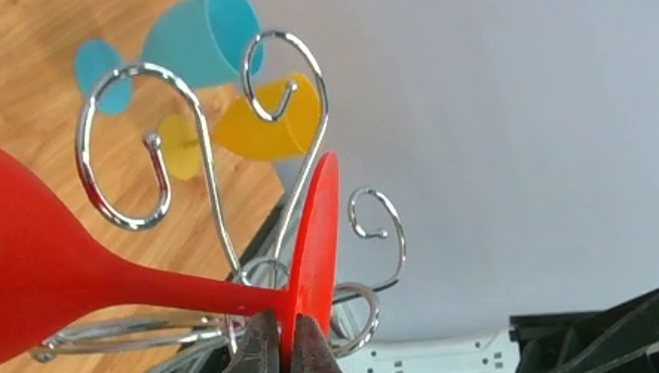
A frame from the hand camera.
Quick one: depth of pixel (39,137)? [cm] Approximately 55.8 cm
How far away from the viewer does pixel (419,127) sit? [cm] Approximately 84.3 cm
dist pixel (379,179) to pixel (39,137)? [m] Approximately 0.474 m
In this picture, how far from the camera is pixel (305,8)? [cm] Approximately 81.1 cm
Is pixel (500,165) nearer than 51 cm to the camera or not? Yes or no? No
